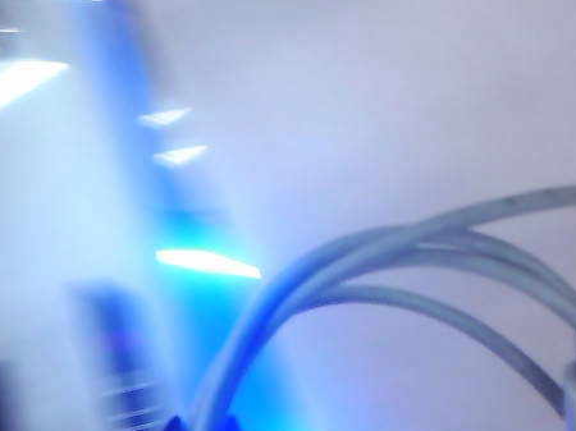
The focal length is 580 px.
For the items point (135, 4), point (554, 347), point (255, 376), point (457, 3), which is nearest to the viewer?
point (554, 347)

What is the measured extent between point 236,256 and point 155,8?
0.15m

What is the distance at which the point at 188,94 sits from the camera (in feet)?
1.02

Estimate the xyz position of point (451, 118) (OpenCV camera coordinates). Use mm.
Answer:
(71, -42, 255)

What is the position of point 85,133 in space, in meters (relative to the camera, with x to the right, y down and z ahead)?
(-0.121, -0.049, 0.341)

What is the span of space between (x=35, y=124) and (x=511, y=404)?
30.4 cm

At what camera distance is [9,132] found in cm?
36.7

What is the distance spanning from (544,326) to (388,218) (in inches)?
2.97

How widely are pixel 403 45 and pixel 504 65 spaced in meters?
0.04

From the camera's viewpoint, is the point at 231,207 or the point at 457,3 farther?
the point at 231,207

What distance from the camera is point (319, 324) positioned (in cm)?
27.4

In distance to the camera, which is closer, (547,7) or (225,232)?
(547,7)

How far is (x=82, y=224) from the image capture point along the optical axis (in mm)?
337

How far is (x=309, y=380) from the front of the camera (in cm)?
27.4

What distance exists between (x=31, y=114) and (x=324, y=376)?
0.24 metres

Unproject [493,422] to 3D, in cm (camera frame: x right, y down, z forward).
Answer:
(8.2, 8.3, 24.1)

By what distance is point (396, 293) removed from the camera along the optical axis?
255 mm

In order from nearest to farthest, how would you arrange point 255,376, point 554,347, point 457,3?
point 554,347 → point 457,3 → point 255,376

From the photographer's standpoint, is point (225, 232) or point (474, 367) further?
point (225, 232)

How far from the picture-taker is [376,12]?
27.1cm

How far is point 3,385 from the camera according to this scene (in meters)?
0.35

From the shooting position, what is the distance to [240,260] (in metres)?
0.29

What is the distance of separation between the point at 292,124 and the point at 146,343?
141 mm
